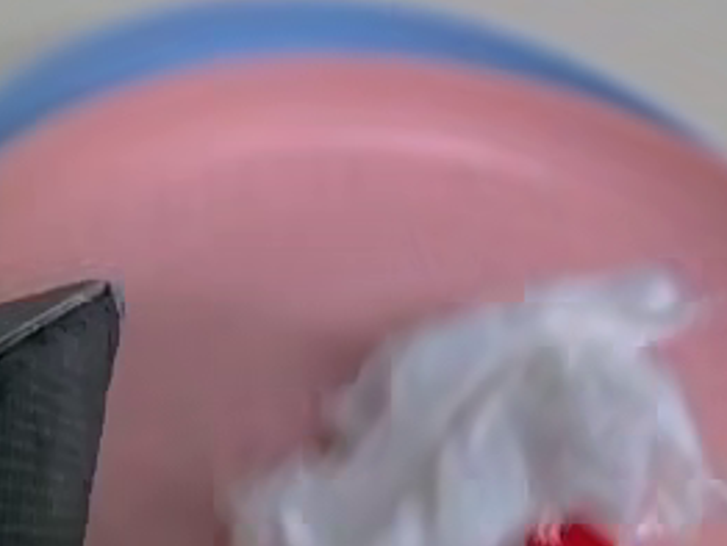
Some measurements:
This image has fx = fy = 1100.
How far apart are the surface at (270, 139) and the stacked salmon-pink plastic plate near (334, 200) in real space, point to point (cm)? 1.9 cm.
